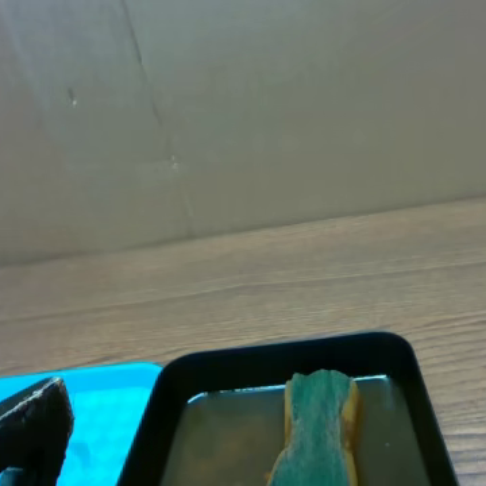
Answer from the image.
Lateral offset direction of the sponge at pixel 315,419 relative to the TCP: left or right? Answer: Confirmed: right.
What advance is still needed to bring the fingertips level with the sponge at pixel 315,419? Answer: 13.4 cm or so.
